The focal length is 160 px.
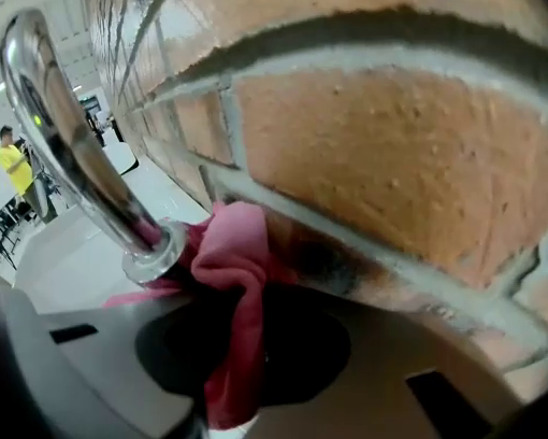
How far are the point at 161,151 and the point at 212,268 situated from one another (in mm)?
175

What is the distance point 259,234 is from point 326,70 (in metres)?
0.093

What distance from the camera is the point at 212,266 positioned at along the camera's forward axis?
9.7 centimetres

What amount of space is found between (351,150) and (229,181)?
0.073 meters

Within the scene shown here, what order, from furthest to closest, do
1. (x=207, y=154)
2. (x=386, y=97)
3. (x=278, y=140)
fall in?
(x=207, y=154), (x=278, y=140), (x=386, y=97)

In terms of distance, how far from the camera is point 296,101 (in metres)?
0.037

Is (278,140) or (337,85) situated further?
(278,140)

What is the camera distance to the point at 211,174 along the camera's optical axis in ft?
0.346

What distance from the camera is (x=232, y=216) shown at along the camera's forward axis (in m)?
0.108

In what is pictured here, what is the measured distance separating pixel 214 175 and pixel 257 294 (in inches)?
3.20

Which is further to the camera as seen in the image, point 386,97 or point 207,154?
point 207,154

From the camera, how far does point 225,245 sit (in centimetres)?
10.1

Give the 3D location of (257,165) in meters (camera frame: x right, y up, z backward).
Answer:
(-0.007, 0.023, -0.066)

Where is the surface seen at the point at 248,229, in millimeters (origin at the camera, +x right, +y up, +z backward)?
(-16, -7, -106)

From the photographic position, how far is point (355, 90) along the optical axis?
2.7 cm

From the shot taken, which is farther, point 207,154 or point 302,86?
point 207,154

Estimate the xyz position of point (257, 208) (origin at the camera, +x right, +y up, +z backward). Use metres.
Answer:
(-0.011, 0.007, -0.105)

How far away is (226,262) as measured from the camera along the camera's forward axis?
99 millimetres

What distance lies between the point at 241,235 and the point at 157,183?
0.236 m

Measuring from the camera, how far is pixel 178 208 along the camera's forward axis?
18.9 centimetres

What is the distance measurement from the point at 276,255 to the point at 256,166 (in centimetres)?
7.3

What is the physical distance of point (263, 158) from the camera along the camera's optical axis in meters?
0.062

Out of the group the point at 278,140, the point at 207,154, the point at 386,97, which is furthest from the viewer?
the point at 207,154
